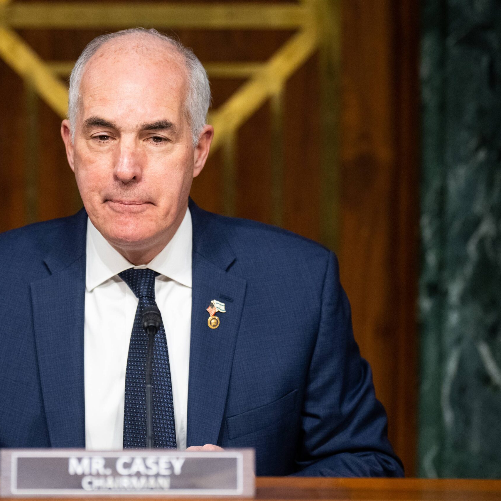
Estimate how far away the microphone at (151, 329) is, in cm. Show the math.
Edge pixels: (147, 305), (153, 447)
Physical span across the line of sight ≈ 15.4 cm
Span in the image = √((153 − 147)² + (447 − 305)²) = 142 px
Focal length ≈ 4940 px
Depth = focal length × physical span ÷ span in the image = 4940 × 15.4 ÷ 142 = 535.7 cm
